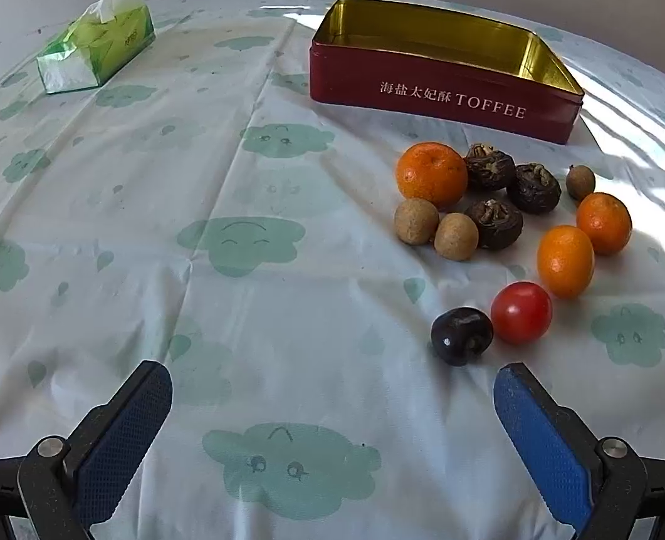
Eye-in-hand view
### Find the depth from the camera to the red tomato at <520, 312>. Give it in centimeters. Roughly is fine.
Somewhere near 16 centimeters.

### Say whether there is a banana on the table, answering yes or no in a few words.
No, there's no banana.

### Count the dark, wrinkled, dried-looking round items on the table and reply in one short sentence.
There are three dark, wrinkled items.

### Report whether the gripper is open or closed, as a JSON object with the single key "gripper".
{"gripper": "open"}

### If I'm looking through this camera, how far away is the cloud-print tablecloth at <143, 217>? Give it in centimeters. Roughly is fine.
The camera is 21 centimeters from the cloud-print tablecloth at <143, 217>.

